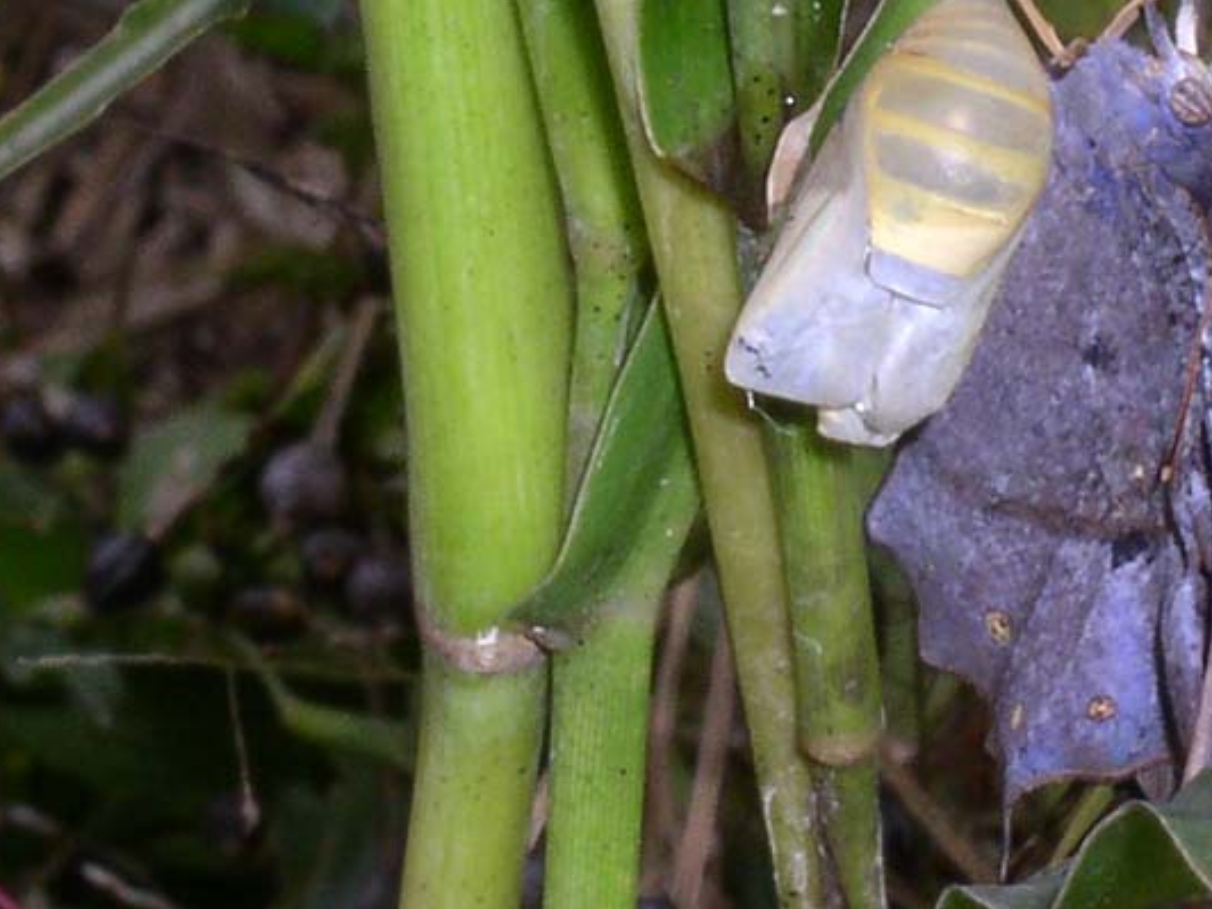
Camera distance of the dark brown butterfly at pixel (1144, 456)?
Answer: Around 0.195 m
